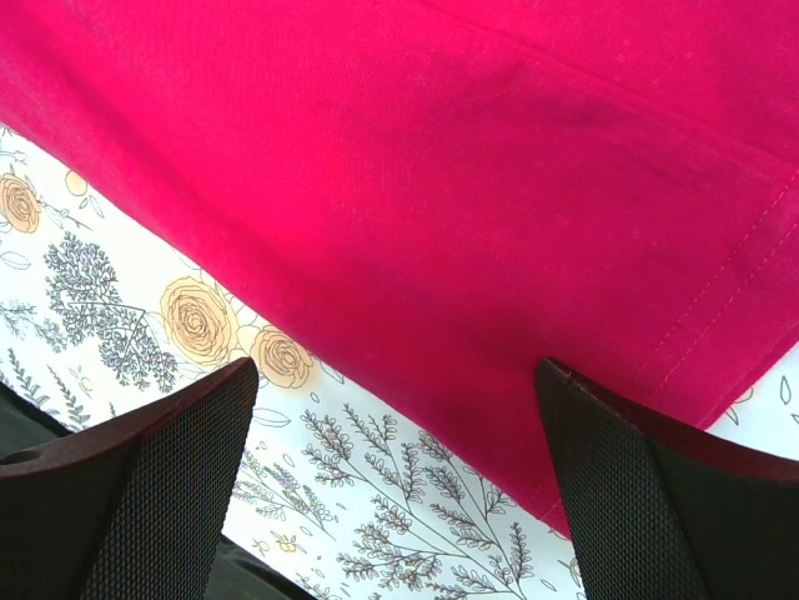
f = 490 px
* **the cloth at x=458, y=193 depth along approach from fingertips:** 0.037 m
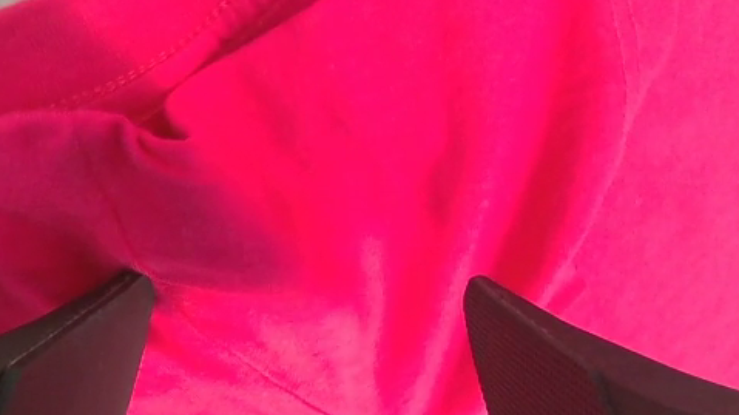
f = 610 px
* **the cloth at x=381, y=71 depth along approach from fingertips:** 0.032 m
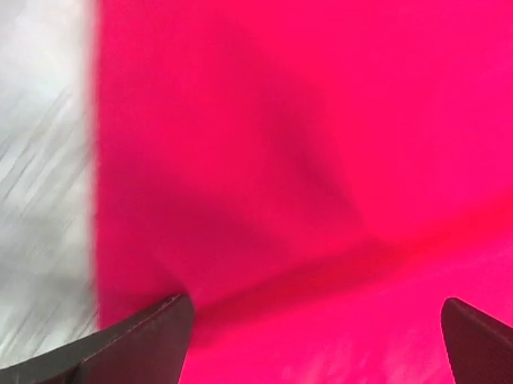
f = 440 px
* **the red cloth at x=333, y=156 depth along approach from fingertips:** 0.030 m
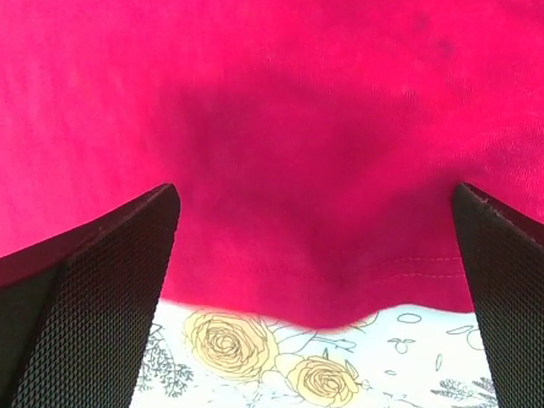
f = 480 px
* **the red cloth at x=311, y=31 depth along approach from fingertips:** 0.033 m
